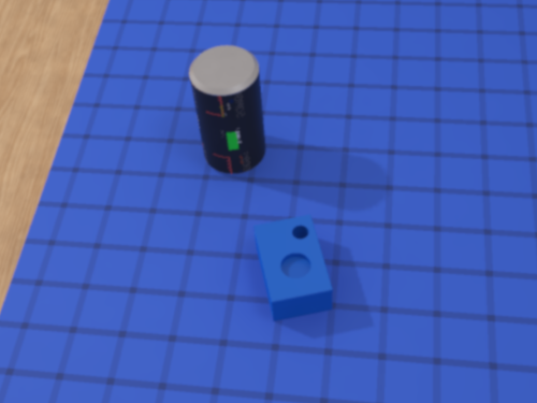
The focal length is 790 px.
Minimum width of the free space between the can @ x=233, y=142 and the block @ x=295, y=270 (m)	0.09 metres
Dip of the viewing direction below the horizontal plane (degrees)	52 deg
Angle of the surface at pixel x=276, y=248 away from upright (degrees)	90 deg
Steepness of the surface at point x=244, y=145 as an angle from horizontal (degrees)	90 deg
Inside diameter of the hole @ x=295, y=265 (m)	0.03 metres
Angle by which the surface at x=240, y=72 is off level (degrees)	0 deg
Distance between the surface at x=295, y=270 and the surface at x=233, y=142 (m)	0.15 metres
